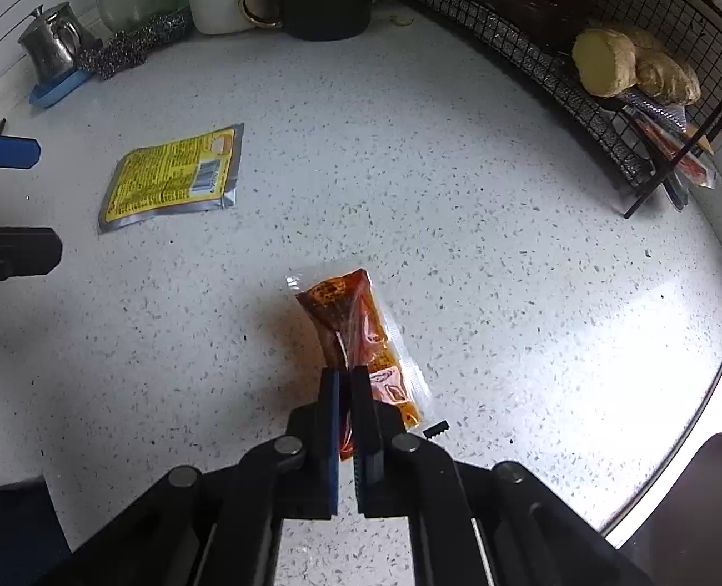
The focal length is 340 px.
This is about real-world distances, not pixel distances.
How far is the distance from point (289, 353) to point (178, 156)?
0.483 ft

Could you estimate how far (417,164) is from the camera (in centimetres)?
18.4

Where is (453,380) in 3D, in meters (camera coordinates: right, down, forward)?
(0.041, 0.039, 0.142)

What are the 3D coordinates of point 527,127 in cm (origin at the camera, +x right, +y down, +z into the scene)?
(12.4, -12.0, 20.3)

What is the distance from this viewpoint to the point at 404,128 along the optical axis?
19.5 centimetres

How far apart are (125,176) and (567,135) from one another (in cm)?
32.1

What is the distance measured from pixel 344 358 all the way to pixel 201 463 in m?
0.083

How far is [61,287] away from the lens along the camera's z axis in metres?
0.152

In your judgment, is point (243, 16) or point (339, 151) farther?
point (243, 16)

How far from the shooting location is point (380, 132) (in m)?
0.193

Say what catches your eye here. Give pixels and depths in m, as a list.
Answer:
- red sauce packet [349, 311]: 0.134 m
- yellow packet [174, 178]: 0.174 m

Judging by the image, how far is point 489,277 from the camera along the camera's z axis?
16.0cm

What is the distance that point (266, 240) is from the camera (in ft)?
0.539

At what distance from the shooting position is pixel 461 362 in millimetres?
145

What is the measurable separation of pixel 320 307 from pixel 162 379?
0.284 ft

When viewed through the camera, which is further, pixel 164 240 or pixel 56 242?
pixel 164 240

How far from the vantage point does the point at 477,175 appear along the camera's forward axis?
0.600ft

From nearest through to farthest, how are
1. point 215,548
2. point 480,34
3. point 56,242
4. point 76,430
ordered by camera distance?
point 215,548 < point 56,242 < point 76,430 < point 480,34
